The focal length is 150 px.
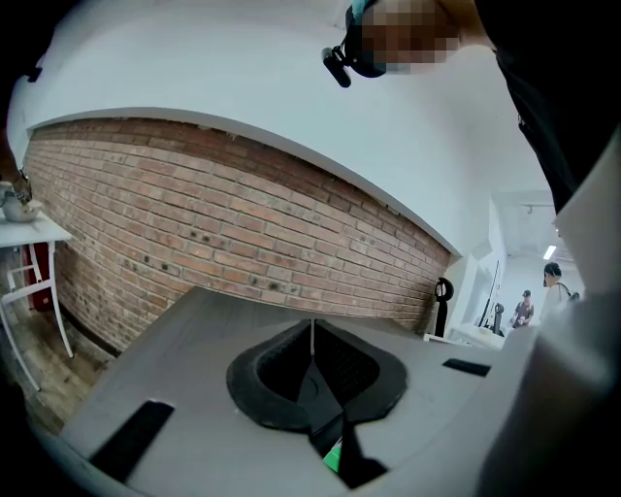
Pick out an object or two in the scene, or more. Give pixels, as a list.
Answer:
- white side table (29, 237)

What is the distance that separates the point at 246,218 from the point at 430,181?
3.533 feet

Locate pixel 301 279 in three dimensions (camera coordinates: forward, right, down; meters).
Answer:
(0.671, -0.042, 0.156)

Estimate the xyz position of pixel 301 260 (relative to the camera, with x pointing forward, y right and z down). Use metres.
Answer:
(0.664, -0.042, 0.068)

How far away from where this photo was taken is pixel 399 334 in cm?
65.7

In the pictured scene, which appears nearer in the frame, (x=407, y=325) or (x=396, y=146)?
(x=396, y=146)

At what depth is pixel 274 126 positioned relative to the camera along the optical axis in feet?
1.457

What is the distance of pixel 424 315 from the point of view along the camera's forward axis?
105.2 centimetres

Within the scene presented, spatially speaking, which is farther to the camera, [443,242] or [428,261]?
[428,261]

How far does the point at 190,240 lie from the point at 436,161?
1.501 meters

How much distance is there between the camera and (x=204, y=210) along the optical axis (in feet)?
1.698

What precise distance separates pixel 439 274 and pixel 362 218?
1030 millimetres

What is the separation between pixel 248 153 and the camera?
54.8 cm

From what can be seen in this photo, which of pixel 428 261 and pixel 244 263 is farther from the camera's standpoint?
pixel 428 261

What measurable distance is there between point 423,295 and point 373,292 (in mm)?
614

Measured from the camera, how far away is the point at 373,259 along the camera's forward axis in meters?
0.792

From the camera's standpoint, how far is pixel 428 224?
0.754 metres

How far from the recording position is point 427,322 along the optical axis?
3.584 feet
